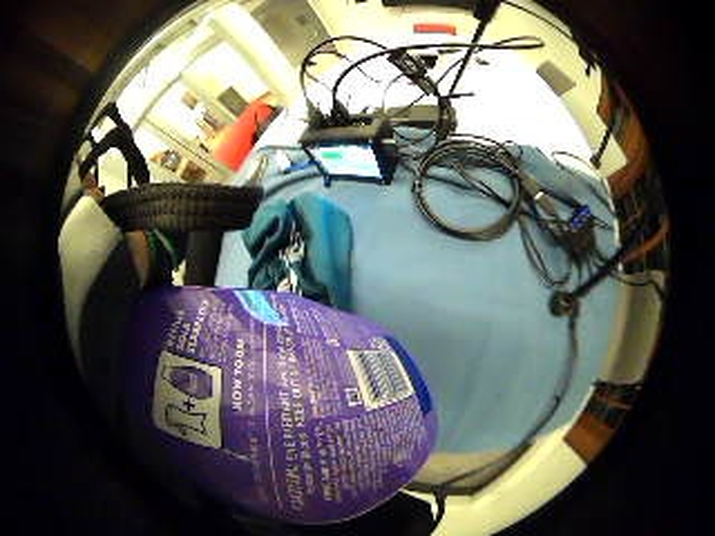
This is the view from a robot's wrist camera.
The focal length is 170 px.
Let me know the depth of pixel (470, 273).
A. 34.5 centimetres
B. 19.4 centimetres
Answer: B
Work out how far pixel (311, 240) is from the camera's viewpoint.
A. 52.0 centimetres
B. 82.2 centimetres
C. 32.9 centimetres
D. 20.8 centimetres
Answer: D
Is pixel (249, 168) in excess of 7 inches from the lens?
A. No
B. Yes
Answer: B
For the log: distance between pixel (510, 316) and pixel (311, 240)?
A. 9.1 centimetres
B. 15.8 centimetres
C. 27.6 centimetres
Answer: C
